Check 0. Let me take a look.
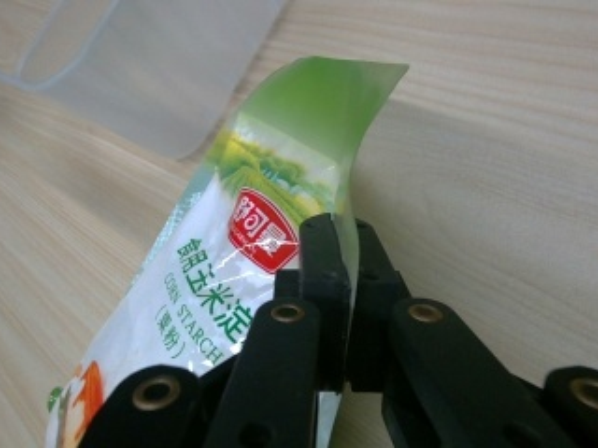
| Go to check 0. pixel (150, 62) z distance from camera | 18cm. |
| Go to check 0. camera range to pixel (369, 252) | 9cm. |
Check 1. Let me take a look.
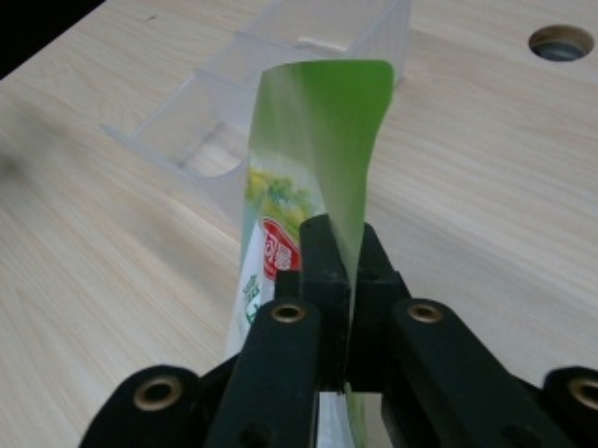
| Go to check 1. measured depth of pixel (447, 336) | 7cm. |
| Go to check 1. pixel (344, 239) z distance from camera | 9cm. |
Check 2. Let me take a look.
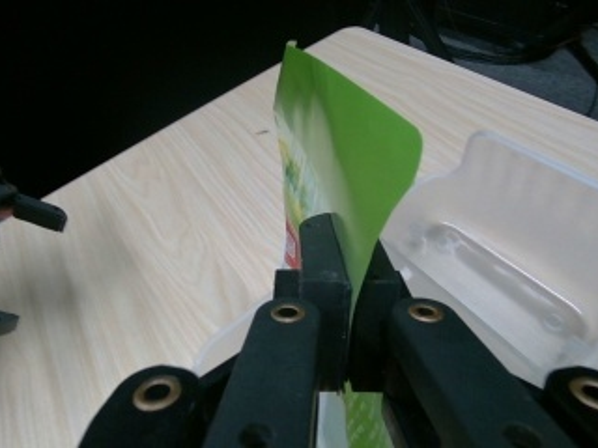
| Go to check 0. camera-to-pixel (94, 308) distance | 24cm. |
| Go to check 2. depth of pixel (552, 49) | 138cm. |
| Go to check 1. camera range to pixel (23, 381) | 29cm. |
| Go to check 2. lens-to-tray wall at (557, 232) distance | 24cm. |
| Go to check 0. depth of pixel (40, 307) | 25cm. |
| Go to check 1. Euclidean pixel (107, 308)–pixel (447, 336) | 30cm. |
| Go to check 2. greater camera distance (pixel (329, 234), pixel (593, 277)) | Pixel (593, 277). |
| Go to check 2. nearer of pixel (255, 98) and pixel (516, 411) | Pixel (516, 411). |
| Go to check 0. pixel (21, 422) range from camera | 23cm. |
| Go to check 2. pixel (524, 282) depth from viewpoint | 28cm. |
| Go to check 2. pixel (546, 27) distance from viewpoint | 131cm. |
